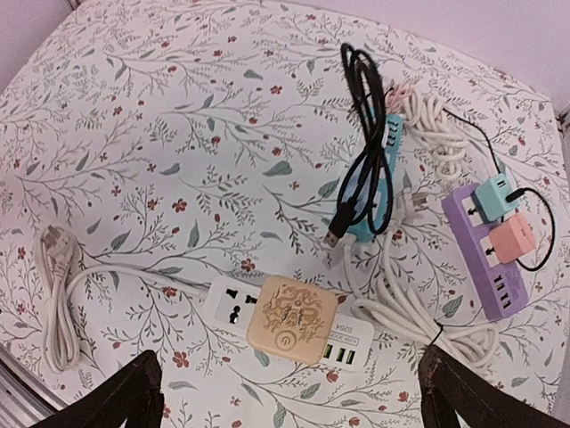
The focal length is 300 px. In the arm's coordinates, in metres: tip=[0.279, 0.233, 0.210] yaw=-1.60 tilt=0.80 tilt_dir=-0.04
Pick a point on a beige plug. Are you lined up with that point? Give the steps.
Beige plug: pixel (294, 312)
Going straight down, the gripper lands at: (289, 345)
Error right in the picture ≈ 0.003 m
Error up in the picture ≈ 0.023 m
Picture right, in the arm's axes = (cos(yaw), sin(yaw)) = (cos(-1.60), sin(-1.60)) = (-0.029, -1.000)
Picture up, in the arm's axes = (-sin(yaw), cos(yaw)) = (1.000, -0.029)
Move = error right * picture right + error up * picture up = 0.003 * (-0.029, -1.000) + 0.023 * (1.000, -0.029) = (0.023, -0.004) m
Target = tip + move = (0.279, 0.233) + (0.023, -0.004) = (0.302, 0.229) m
Length of the move = sqrt(0.023^2 + (-0.004)^2) = 0.023 m
Lined up (within 0.02 m)? 0.023 >= 0.02, so no
